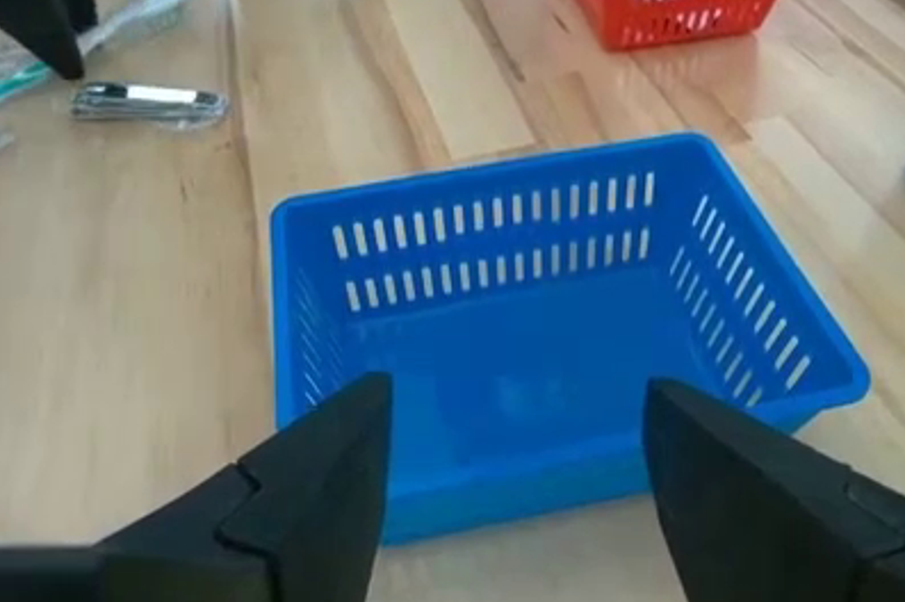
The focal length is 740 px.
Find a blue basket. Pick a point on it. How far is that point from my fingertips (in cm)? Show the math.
Where the fingertips would meet: pixel (535, 401), depth ≈ 10.9 cm
Blue basket: pixel (536, 327), depth ≈ 27.6 cm
Forward = object depth - fingertip depth = 27.6 - 10.9 = 16.7 cm
Right of the fingertips ≈ 1.7 cm
Down from the fingertips ≈ 0.1 cm
Distance = sqrt(forward^2 + right^2 + down^2) = sqrt(16.7^2 + 1.7^2 + 0.1^2) = 16.8 cm
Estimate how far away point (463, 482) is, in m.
0.177
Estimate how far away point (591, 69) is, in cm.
39.2
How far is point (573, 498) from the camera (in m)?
0.218
